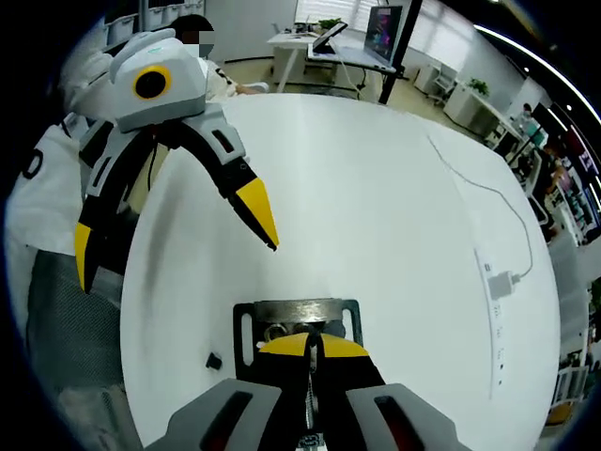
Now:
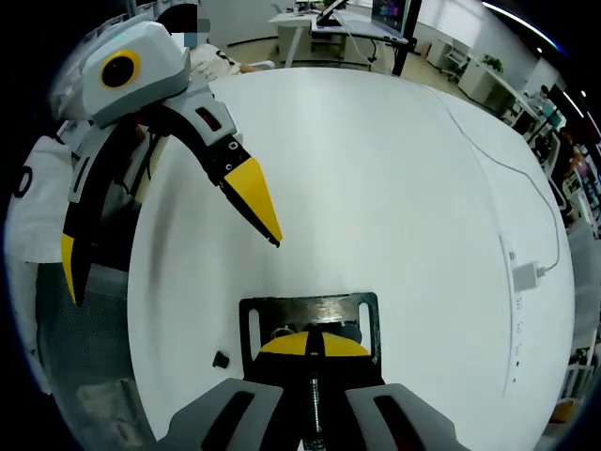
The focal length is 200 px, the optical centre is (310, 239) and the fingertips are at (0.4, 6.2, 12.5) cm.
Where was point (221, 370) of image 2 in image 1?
[214, 371]
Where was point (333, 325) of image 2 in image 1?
[320, 324]
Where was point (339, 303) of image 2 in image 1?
[325, 305]
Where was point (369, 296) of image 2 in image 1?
[351, 303]
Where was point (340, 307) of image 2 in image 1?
[326, 308]
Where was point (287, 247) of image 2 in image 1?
[280, 256]
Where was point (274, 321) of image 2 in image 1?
[267, 321]
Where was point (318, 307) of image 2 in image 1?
[307, 308]
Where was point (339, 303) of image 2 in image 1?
[325, 304]
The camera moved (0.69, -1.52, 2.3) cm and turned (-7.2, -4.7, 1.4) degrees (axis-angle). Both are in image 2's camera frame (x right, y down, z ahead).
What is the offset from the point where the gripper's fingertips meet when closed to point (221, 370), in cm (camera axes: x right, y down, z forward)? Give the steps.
In image 1: (214, 371)
Lens distortion: large, but it has little effect on this depth
Corrected for the turn = (214, 371) rotated by (7.2, 4.7, -1.4) degrees = (242, 336)
Disparity in y = 336 - 370 = -34 px
Pixels from centre = 336 - 239 = 97 px
Depth = (focal length * move down - pixels from centre * move ahead) / disparity = (200 * (-1.52) - 97 * 2.3) / (-34) = (-304 - 223.1) / (-34) = -527.1 / (-34) = 15.5 cm
Right of the camera: about -9.0 cm
Down from the camera: about 13.1 cm
From the fingertips = (right, down, depth) - fingertips = (-9.0, 13.1, 15.5) - (0.4, 6.2, 12.5) = (-9.4, 6.9, 3.0) cm
Would closing now pinch that exact spot? no
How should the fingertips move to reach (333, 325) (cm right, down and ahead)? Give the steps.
In image 1: (320, 324)
Lens distortion: small
Corrected for the turn = (320, 324) rotated by (7.2, 4.7, -1.4) degrees = (337, 296)
Disparity in y = 296 - 325 = -29 px
Pixels from centre = 296 - 239 = 57 px
Depth = (focal length * move down - pixels from centre * move ahead) / disparity = (200 * (-1.52) - 57 * 2.3) / (-29) = (-304 - 131.1) / (-29) = -435.1 / (-29) = 15.0 cm
Right of the camera: about 1.9 cm
Down from the camera: about 6.9 cm
From the fingertips = (right, down, depth) - fingertips = (1.9, 6.9, 15.0) - (0.4, 6.2, 12.5) = (1.5, 0.7, 2.5) cm
Would closing now pinch that exact spot? no
